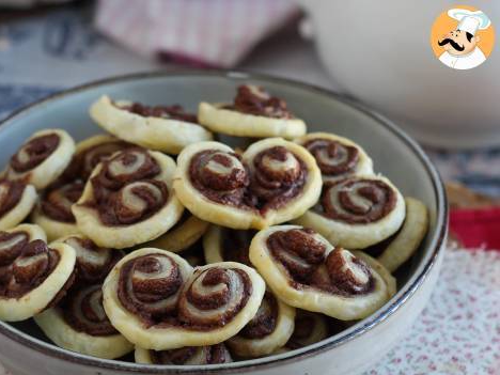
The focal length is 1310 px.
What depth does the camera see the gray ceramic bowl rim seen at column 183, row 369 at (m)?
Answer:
0.496 metres
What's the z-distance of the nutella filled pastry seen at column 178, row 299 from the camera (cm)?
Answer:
52.3 centimetres
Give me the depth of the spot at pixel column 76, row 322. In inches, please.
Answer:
21.5 inches
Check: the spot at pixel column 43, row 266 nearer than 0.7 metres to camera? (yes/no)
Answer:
Yes
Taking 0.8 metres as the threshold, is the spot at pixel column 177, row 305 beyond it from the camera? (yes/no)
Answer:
No
